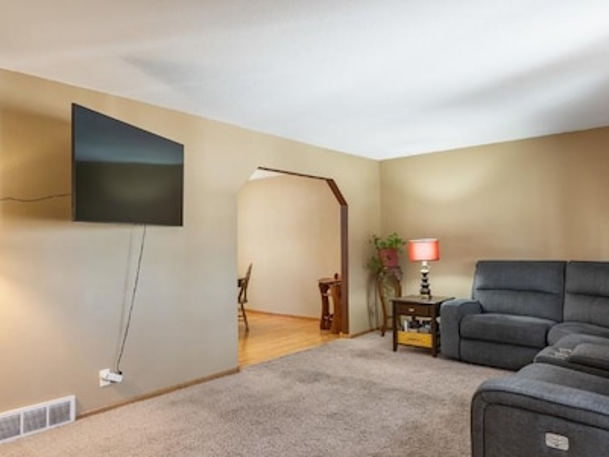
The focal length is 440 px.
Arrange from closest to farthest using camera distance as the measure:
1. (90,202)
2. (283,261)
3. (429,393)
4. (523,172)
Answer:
(90,202), (429,393), (523,172), (283,261)

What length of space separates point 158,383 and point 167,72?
241 centimetres

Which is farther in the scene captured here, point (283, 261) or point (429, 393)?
point (283, 261)

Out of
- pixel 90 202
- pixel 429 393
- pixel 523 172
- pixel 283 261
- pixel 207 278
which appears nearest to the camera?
pixel 90 202

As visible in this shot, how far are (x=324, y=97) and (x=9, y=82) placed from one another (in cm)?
216

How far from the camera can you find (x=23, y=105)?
9.97 ft

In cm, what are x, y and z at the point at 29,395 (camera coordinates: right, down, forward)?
(-183, 112, 295)

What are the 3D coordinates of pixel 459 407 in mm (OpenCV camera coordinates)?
(1138, 1315, 3159)

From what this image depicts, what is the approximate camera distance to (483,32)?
2477mm

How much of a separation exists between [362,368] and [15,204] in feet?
10.3

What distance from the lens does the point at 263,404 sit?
3315 millimetres

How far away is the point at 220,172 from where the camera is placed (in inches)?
167

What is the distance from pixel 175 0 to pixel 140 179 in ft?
4.24

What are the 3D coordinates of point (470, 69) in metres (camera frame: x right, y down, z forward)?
(1.11, -1.06, 3.00)

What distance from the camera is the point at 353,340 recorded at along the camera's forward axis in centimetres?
542

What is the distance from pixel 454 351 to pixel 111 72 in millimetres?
3882

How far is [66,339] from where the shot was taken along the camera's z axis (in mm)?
3146

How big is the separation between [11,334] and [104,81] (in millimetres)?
1832

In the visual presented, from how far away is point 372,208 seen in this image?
6153mm

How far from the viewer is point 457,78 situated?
3176 mm

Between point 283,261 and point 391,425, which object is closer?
point 391,425

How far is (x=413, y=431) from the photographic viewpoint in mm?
2763

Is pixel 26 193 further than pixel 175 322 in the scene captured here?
No
